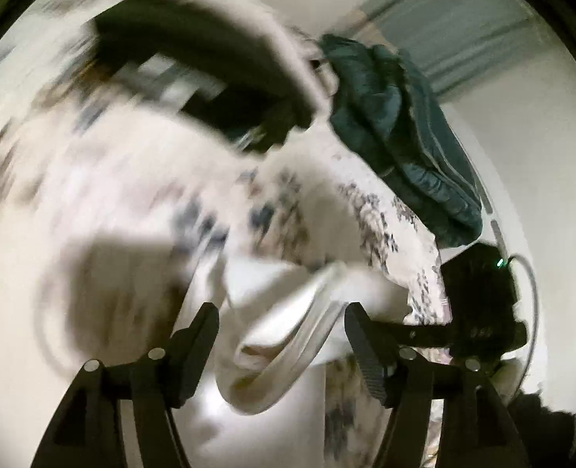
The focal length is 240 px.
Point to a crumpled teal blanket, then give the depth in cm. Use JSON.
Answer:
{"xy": [403, 133], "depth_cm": 50.7}

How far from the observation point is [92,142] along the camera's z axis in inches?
6.36

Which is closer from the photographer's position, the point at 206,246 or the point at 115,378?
the point at 115,378

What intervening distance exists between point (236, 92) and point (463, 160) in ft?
2.64

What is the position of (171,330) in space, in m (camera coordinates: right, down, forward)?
(-0.094, 0.077, 0.166)

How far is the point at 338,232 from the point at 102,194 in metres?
0.34

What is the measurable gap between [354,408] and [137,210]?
0.37 meters

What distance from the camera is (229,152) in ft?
0.94

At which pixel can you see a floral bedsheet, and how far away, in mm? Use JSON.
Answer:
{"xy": [122, 181], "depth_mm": 178}

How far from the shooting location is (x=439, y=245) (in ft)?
3.00

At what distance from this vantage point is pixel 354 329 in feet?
0.33

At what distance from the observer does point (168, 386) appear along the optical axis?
0.06 m

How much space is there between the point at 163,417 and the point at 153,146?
0.809 ft

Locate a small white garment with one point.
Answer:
[278,329]

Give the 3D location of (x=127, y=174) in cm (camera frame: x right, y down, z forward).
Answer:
(-15.0, -5.8, 18.3)

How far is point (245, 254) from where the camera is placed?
0.25 meters

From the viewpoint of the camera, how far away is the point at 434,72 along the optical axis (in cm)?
108.1

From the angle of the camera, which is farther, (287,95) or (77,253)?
(287,95)

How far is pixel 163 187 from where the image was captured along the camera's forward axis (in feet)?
0.68

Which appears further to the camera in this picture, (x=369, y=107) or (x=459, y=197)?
(x=459, y=197)
